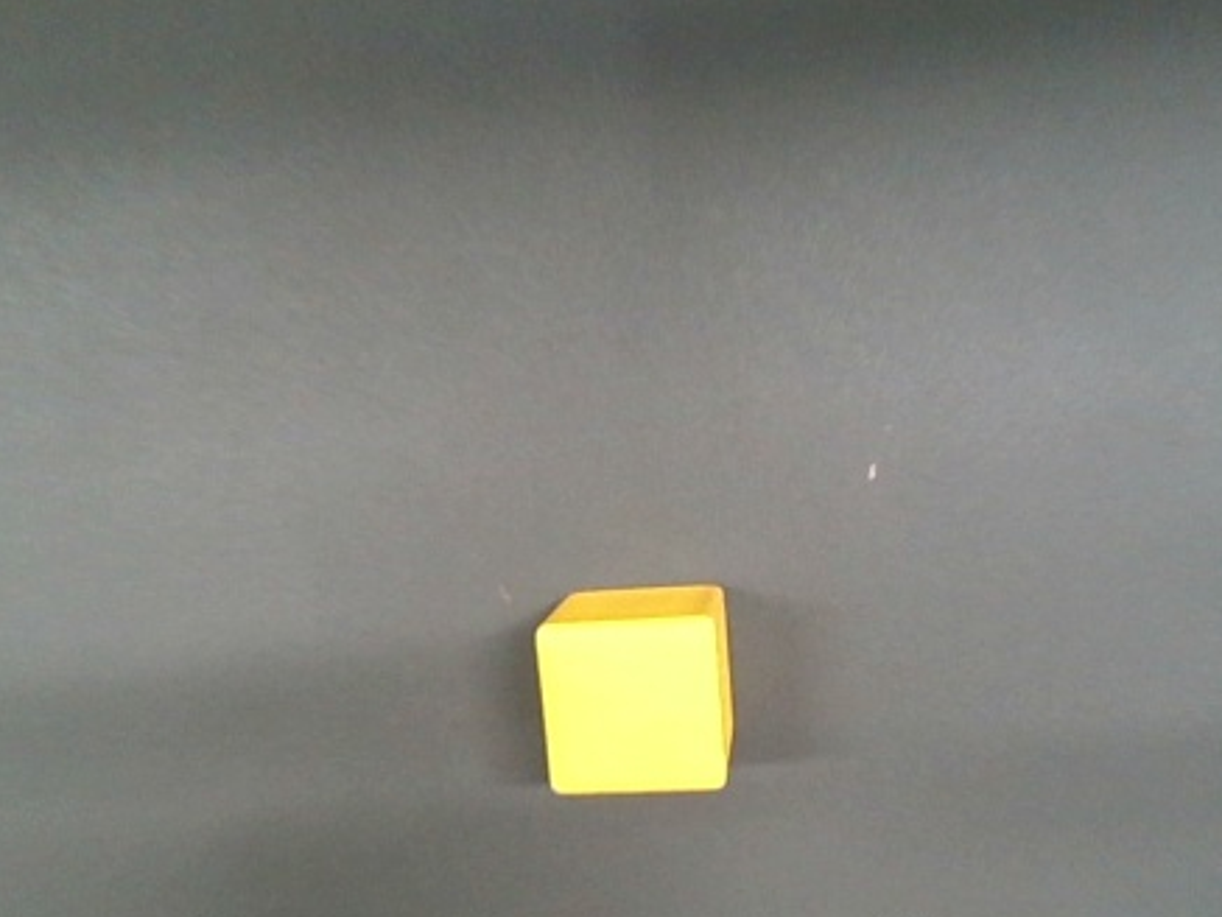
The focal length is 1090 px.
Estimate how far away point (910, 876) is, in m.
0.36
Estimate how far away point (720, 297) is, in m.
0.33
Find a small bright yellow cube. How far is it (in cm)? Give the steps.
Location: (633, 661)
Edges: (544, 694), (729, 687)
Apparent size = sqrt((729 - 544)^2 + (694 - 687)^2) = 185 px
Actual size ≈ 5.1 cm
Distance from the camera = focal length * actual size / apparent size = 1090 * 5.1 / 185 = 30.0 cm
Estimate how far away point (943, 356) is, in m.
0.33
